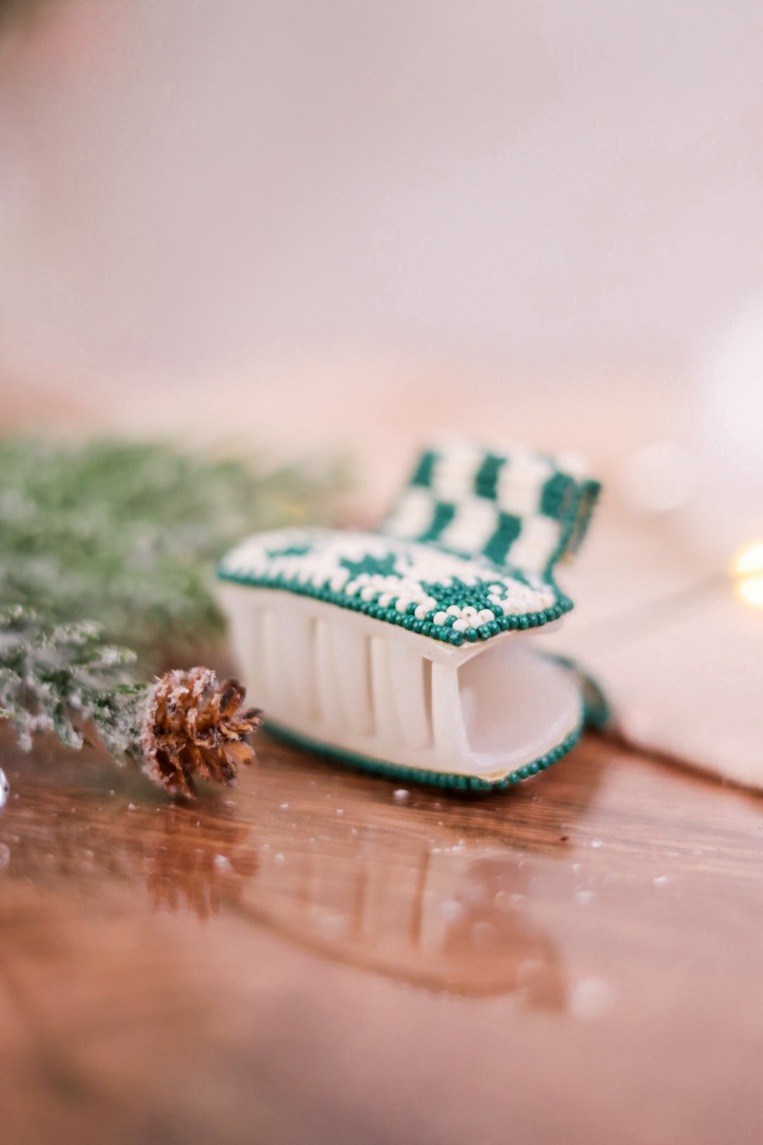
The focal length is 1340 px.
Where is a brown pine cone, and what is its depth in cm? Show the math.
Pixel: (195, 730)
Endpoints: (169, 793), (216, 677)
Size in pixels = √((216 − 169)² + (793 − 677)²) = 125 px
Actual size ≈ 1.9 cm
Depth = focal length × actual size / size in pixels = 1340 × 1.9 / 125 = 20.4 cm
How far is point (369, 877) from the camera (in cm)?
19.7
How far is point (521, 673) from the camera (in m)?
0.233
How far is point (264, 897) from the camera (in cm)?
19.2
